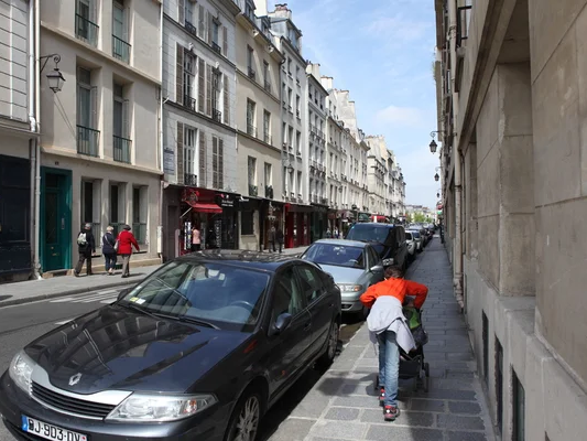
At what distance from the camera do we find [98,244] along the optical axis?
17.6 m

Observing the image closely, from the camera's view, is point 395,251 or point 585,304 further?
point 395,251

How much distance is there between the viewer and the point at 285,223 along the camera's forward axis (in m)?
38.7

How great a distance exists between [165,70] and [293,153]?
64.7 ft

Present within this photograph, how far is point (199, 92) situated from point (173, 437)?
78.3 ft

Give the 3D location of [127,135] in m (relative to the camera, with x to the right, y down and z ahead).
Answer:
(-7.07, -3.63, 19.49)

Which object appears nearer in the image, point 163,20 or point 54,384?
point 54,384

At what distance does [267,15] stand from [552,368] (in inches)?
1453

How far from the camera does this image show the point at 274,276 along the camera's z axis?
15.3 feet

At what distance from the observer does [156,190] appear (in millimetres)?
20995

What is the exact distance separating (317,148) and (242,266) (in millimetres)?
44224

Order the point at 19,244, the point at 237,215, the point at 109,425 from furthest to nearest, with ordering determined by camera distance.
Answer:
the point at 237,215
the point at 19,244
the point at 109,425

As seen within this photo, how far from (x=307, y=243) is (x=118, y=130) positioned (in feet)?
88.9

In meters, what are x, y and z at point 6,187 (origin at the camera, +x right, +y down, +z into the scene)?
(-8.56, -0.97, 13.61)

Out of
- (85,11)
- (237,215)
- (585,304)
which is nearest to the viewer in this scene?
(585,304)

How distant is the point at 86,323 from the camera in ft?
13.4

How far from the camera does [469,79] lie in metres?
5.95

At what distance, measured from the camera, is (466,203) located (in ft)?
28.9

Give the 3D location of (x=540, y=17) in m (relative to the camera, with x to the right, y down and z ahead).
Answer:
(1.27, -1.05, 2.39)

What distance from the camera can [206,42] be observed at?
25.3m

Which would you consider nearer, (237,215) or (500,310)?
(500,310)

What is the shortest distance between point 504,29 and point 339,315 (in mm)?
4348

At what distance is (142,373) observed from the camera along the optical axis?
10.2ft
